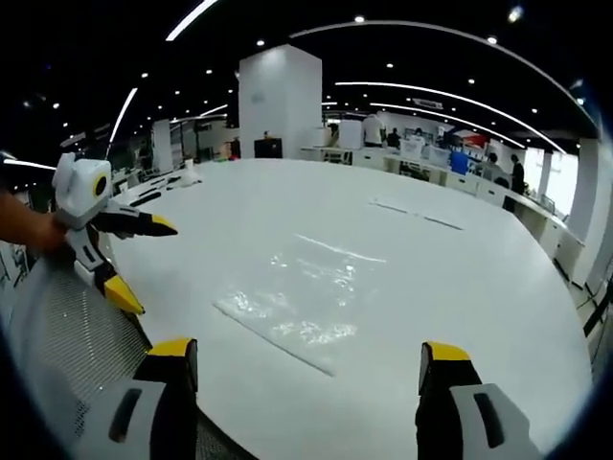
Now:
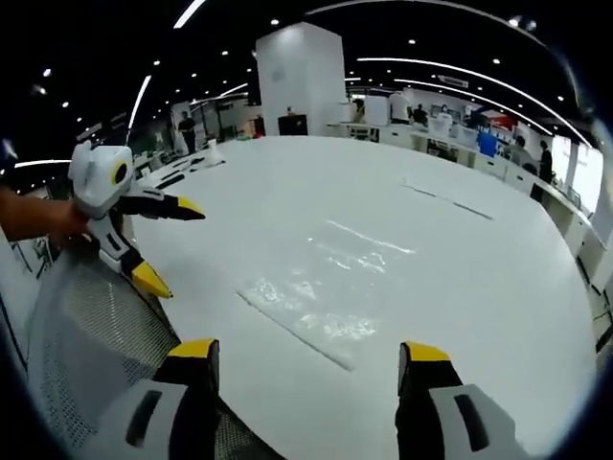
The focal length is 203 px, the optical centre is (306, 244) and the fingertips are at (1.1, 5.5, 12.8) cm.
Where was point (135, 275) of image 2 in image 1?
[107, 287]
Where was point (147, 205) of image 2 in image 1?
[122, 223]
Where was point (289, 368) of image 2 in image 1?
[267, 375]
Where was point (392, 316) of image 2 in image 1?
[369, 322]
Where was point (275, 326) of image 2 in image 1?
[250, 334]
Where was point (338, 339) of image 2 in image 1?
[315, 345]
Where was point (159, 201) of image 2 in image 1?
[134, 218]
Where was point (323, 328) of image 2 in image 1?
[300, 335]
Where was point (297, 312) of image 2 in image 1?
[272, 321]
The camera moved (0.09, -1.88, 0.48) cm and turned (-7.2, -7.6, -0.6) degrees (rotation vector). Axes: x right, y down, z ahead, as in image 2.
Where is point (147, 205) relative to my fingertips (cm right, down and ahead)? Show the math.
In image 1: (122, 223)
Lens distortion: too large to triangulate
Estimated depth: about 20.4 cm
Right of the camera: about -21.2 cm
Down from the camera: about -5.2 cm
From the fingertips = (right, down, depth) - fingertips = (-21.2, -5.2, 20.4) - (1.1, 5.5, 12.8) = (-22.3, -10.7, 7.6) cm
Is that point where the fingertips would close? no
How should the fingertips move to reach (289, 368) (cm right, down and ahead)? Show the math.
In image 1: (267, 375)
Lens distortion: too large to triangulate
Estimated depth: about 16.9 cm
Right of the camera: about -1.6 cm
Down from the camera: about 11.9 cm
From the fingertips = (right, down, depth) - fingertips = (-1.6, 11.9, 16.9) - (1.1, 5.5, 12.8) = (-2.7, 6.4, 4.1) cm
Is that point where the fingertips would close? no
